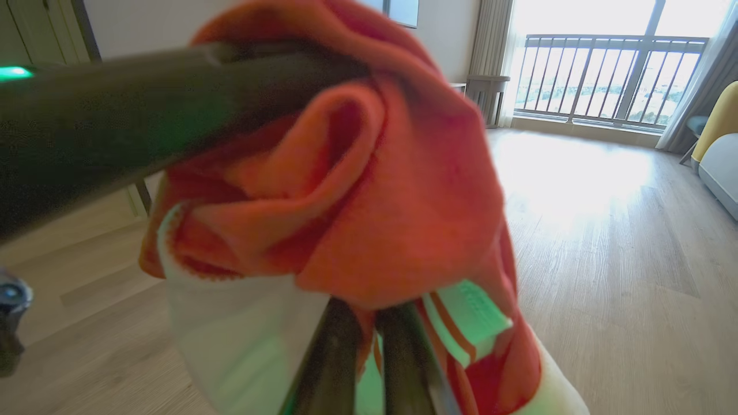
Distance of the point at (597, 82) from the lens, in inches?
approx. 114.9 inches
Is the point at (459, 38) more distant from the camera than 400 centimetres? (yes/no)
no
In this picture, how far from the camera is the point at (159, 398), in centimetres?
approx. 59.9 centimetres
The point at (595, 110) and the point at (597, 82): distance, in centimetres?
approx. 28.8 centimetres
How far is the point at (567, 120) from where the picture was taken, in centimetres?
approx. 307.2 centimetres
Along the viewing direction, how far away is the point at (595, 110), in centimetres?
approx. 300.3 centimetres
